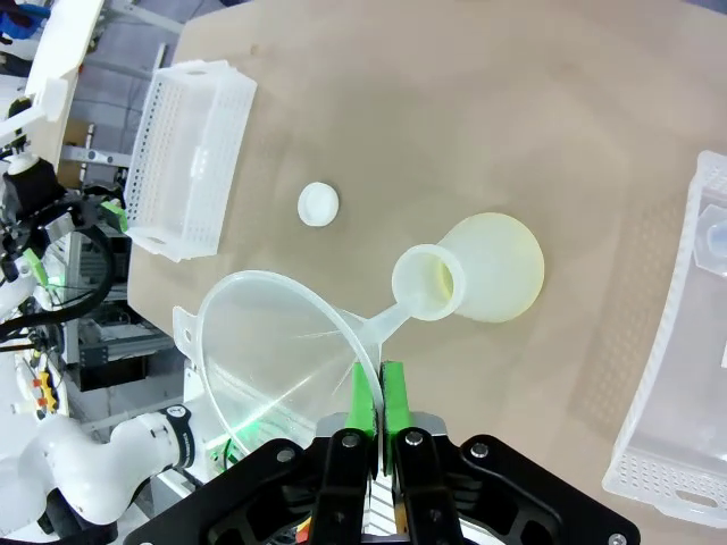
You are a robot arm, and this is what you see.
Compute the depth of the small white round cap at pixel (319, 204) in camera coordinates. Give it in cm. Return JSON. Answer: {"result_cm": 48.6}
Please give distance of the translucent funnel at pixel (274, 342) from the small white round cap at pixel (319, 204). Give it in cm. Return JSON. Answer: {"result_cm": 33.2}
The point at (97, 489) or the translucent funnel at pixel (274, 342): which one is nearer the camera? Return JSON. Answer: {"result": "translucent funnel at pixel (274, 342)"}
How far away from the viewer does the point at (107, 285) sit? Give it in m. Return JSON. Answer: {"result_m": 0.528}
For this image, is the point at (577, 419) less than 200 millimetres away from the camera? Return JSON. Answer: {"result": false}
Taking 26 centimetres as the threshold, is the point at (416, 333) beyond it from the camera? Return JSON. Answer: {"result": true}
